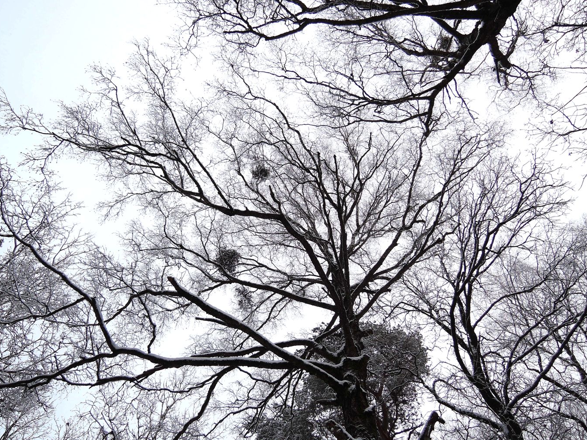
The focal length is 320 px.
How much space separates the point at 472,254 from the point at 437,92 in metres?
3.02

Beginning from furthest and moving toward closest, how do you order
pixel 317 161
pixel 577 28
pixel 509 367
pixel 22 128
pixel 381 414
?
pixel 381 414 > pixel 317 161 > pixel 22 128 > pixel 509 367 > pixel 577 28

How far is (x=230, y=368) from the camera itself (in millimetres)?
4669

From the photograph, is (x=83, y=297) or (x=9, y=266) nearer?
(x=83, y=297)

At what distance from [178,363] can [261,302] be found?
14.4 feet

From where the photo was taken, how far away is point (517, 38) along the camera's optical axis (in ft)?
13.1

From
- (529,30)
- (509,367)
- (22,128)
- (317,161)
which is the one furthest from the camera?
(317,161)

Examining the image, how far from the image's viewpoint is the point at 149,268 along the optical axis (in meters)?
6.31

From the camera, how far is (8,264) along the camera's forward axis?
252 inches

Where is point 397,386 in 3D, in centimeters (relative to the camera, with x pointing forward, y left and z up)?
(545, -178, -285)

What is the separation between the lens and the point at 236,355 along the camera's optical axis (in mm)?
4366

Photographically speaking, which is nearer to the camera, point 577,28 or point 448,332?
point 577,28

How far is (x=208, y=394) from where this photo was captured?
185 inches

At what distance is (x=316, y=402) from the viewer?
501 centimetres

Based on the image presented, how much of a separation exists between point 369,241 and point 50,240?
8127 millimetres

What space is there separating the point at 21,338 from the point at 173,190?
403 cm

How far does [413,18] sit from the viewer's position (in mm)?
4512

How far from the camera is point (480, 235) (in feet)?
19.5

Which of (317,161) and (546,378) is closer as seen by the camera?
(546,378)

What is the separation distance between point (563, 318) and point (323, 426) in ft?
24.6

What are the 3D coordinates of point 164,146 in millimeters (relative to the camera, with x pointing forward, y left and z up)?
(6393, 2597, 1484)

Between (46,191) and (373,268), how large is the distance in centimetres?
722

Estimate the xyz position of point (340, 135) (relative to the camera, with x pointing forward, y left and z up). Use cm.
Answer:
(742, -108, 196)
